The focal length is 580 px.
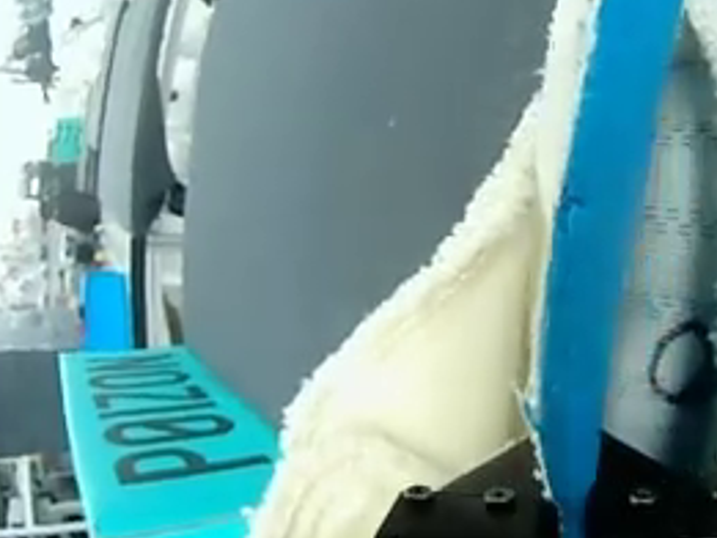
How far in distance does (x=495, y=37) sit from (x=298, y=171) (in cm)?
18.4

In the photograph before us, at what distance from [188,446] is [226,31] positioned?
400 mm

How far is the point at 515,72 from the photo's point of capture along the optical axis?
20.6cm

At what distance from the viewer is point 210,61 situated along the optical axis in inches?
23.88

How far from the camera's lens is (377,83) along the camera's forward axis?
0.289m

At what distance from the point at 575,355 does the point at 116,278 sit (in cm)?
140.9

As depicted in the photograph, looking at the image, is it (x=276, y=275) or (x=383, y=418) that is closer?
(x=383, y=418)

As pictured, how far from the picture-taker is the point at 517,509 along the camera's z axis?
0.082m

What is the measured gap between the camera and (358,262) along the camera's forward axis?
0.993 ft

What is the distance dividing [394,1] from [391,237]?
0.404 ft

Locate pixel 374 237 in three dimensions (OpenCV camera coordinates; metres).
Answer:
(0.008, -0.015, 0.289)

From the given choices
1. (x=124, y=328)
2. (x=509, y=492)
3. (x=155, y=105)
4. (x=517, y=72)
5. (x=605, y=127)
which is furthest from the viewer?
(x=124, y=328)

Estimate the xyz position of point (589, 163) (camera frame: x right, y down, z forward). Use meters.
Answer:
(0.026, -0.012, 0.060)

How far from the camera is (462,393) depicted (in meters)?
0.122

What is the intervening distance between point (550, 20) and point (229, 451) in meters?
0.320

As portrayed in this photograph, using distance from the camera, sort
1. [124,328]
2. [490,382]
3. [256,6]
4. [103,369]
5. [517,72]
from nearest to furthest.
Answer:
[490,382] < [517,72] < [256,6] < [103,369] < [124,328]

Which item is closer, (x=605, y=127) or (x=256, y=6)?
(x=605, y=127)

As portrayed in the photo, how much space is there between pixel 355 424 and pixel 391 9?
0.229 m

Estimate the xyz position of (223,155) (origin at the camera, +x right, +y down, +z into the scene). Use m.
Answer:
(-0.129, -0.100, 0.523)

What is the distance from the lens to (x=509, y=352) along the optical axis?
12.0 cm

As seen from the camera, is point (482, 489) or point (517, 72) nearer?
point (482, 489)

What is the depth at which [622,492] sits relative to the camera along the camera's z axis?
8.1 cm

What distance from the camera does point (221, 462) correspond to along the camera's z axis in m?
0.354
